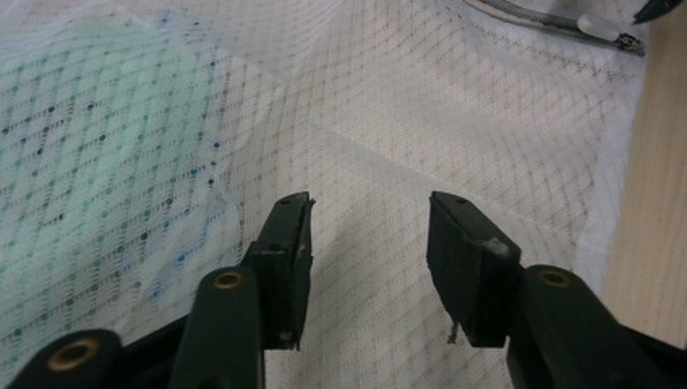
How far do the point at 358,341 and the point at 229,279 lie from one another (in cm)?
7.1

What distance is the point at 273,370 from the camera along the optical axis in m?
0.120

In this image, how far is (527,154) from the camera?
148 mm

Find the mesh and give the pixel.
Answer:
(452, 122)

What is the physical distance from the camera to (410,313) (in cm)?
12.6

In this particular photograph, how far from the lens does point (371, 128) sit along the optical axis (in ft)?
0.505

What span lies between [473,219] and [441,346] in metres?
0.062

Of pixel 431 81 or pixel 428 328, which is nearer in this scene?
pixel 428 328

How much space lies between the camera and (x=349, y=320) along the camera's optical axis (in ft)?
0.408

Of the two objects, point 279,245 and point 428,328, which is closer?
point 279,245

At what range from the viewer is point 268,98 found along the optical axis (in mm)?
159

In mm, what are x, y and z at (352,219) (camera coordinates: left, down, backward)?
(-3, 10, -137)

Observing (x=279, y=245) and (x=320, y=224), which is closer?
(x=279, y=245)

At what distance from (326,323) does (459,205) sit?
0.065 m

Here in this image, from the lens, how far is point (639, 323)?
125 millimetres

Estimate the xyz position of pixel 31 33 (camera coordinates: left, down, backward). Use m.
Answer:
(0.143, -0.074, -0.160)

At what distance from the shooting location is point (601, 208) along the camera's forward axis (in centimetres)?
14.1

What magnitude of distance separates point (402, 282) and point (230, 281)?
0.078 m
